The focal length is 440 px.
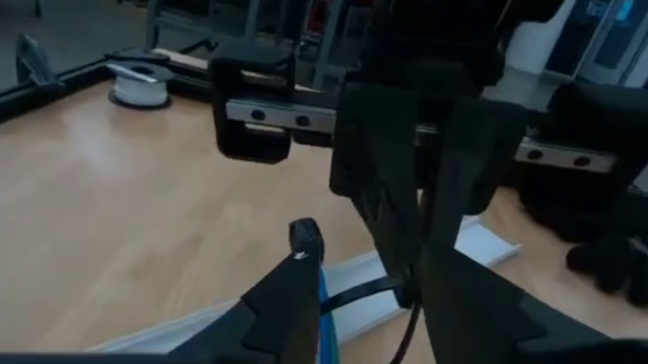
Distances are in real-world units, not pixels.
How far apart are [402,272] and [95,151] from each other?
329 mm

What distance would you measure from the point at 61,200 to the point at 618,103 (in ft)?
1.10

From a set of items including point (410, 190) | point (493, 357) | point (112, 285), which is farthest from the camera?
point (112, 285)

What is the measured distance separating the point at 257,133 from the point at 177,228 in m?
0.13

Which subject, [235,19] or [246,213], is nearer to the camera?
[246,213]

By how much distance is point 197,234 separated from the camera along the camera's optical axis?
31.2 centimetres

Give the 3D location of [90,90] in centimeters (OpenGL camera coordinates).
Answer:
(-26.0, 10.2, -48.7)

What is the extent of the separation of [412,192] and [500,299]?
7.8cm

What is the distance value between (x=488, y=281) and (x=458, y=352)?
0.045 feet

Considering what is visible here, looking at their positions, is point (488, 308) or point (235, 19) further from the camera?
point (235, 19)

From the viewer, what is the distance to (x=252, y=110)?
204mm

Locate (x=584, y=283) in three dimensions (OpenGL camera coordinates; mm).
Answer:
(230, -89, -384)

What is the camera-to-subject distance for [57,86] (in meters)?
0.43

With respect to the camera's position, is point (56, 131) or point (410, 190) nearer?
point (410, 190)

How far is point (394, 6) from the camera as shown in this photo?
175 mm

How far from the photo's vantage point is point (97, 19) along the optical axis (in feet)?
11.58

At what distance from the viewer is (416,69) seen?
180mm

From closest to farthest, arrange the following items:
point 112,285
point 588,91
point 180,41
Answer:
point 588,91 < point 112,285 < point 180,41

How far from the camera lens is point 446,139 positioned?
15.8 cm

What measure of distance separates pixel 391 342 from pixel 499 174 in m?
0.14

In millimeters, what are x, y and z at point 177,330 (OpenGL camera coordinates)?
(-79, -80, -234)

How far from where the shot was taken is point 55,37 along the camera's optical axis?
2930 mm

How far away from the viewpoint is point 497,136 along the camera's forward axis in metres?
0.16
